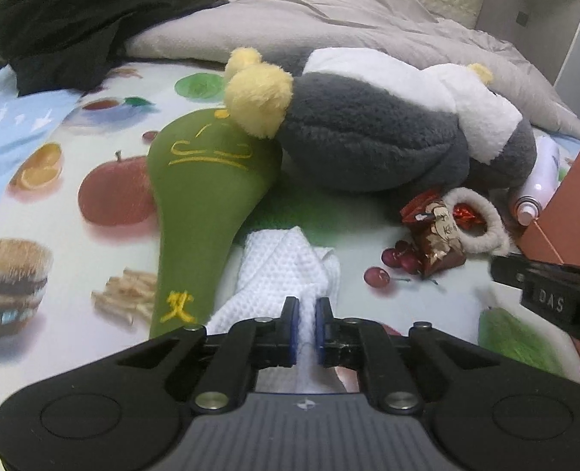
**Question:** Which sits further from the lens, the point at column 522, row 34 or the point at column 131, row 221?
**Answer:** The point at column 522, row 34, I'd say.

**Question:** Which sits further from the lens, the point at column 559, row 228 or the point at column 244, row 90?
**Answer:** The point at column 559, row 228, I'd say.

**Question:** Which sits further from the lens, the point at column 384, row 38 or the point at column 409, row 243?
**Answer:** The point at column 384, row 38, I'd say.

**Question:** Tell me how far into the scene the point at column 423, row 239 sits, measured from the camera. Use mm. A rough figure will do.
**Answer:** Roughly 219 mm from the viewpoint.

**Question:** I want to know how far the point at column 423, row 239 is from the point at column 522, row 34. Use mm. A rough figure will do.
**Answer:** Best guess: 2262 mm.

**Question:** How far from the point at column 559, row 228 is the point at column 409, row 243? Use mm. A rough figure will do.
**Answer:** ~148 mm

